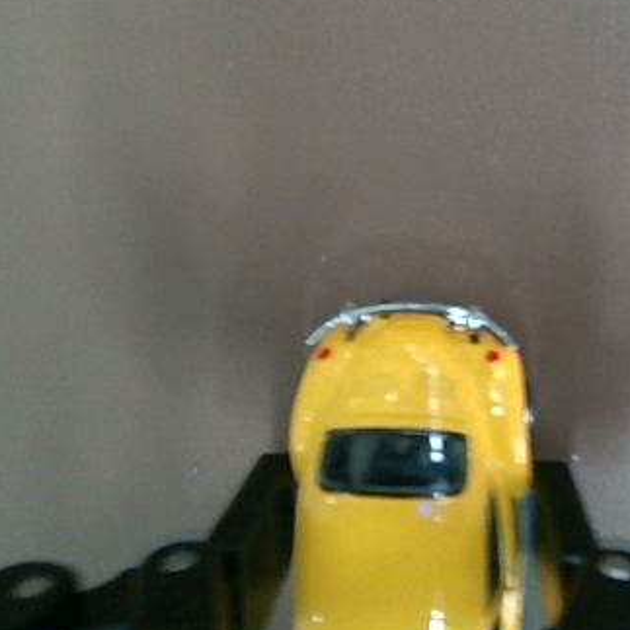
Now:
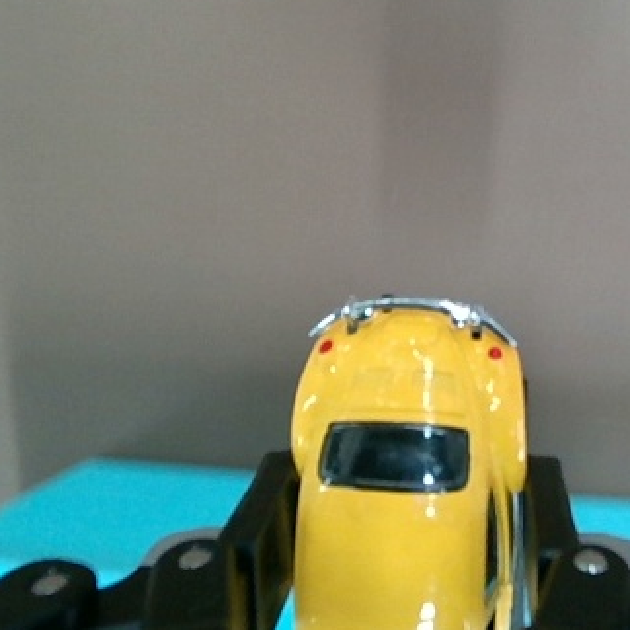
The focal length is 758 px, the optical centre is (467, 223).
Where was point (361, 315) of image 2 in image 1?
moved
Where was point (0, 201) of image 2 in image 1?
out of view
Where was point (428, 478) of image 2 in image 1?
moved
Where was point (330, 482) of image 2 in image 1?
moved
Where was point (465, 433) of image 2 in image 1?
moved
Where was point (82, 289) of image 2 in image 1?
out of view
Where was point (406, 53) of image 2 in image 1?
out of view
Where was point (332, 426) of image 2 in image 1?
moved
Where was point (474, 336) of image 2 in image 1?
moved
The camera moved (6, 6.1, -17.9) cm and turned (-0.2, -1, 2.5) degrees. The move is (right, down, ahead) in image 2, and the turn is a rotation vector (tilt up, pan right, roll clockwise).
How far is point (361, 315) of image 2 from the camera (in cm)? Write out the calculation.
Same point in image 1: it moved, so can't triangulate
Estimated depth ≈ 15.4 cm
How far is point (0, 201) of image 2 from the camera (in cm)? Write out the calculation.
Same point in image 1: out of view, so can't triangulate
Estimated depth ≈ 36.2 cm
